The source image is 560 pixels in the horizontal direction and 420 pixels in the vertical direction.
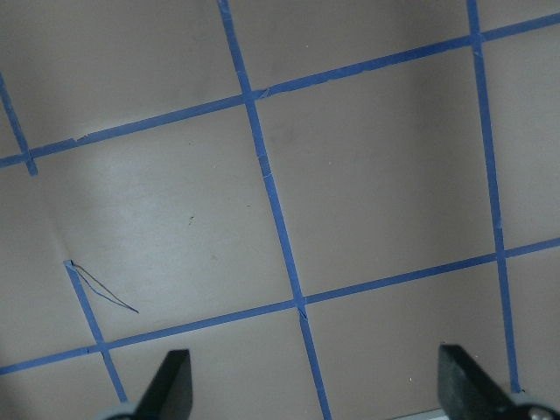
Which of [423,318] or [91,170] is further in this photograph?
[423,318]

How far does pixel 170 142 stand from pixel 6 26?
0.639 ft

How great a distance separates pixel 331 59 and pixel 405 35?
78 millimetres

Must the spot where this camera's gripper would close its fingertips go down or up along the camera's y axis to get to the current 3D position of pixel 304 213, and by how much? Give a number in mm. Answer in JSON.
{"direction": "up", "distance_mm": 54}

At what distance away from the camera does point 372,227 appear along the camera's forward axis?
1.517 feet

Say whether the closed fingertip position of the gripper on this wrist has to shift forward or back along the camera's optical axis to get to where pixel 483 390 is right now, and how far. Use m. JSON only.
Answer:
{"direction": "back", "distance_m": 0.047}

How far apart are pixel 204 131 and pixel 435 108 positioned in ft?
0.805

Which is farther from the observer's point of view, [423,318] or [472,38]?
[423,318]

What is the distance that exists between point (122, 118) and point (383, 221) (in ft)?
1.002

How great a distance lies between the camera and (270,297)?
48.3 centimetres

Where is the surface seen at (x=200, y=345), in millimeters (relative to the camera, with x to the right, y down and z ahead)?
(-99, 165, 498)

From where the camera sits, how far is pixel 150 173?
1.455 feet

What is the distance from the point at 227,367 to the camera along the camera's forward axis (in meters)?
0.507

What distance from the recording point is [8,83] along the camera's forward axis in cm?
41.8

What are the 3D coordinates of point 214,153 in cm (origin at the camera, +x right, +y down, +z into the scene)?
(-7.2, -6.1, 43.9)

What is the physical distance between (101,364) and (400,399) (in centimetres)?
38.0

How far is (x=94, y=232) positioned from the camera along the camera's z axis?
460 millimetres

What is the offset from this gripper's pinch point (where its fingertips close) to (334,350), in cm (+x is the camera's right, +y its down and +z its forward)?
(5.3, 11.6, 34.2)

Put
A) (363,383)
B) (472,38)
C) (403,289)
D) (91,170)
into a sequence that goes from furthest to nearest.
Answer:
1. (363,383)
2. (403,289)
3. (91,170)
4. (472,38)

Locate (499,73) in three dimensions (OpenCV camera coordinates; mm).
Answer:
(226, -141, 421)

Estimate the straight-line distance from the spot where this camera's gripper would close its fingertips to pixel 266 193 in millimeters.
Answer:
302

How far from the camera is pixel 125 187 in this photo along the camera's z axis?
0.447m

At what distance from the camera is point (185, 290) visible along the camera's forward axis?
1.572ft

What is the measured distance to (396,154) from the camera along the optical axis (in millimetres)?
441

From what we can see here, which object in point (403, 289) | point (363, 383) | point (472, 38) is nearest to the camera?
point (472, 38)

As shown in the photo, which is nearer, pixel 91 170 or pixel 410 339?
pixel 91 170

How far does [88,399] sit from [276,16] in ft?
1.670
